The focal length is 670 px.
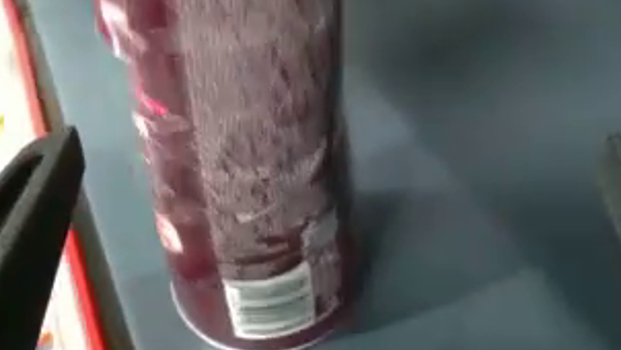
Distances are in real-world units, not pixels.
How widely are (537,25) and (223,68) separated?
0.255 metres

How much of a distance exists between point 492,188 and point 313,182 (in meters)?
0.124

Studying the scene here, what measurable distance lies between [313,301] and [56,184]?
12.5 cm

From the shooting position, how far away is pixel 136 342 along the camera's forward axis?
23.9cm

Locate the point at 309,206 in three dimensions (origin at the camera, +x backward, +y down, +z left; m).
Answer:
(-0.193, 0.009, 0.000)

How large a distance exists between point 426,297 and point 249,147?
113 millimetres

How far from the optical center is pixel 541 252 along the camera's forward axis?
26.4 cm

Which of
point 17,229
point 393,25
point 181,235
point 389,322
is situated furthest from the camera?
point 393,25

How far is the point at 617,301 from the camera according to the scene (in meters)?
0.247

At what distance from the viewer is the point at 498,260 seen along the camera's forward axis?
26.2 centimetres

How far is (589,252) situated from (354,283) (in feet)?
0.303

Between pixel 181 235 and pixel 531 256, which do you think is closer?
pixel 181 235

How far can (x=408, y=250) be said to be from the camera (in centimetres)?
26.8

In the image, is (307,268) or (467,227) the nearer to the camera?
(307,268)

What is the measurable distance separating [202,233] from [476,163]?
147mm

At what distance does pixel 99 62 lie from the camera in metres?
0.338

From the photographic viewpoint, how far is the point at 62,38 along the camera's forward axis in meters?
0.353

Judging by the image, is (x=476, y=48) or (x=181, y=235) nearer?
(x=181, y=235)

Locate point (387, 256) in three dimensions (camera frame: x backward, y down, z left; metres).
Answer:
(-0.266, 0.032, -0.030)

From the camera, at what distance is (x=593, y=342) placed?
0.779 ft

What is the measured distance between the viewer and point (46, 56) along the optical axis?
0.345 m

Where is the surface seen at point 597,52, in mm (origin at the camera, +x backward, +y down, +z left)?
(-343, -62, -146)

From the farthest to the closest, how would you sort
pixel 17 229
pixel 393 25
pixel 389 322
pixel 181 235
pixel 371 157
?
pixel 393 25 > pixel 371 157 > pixel 389 322 > pixel 181 235 > pixel 17 229
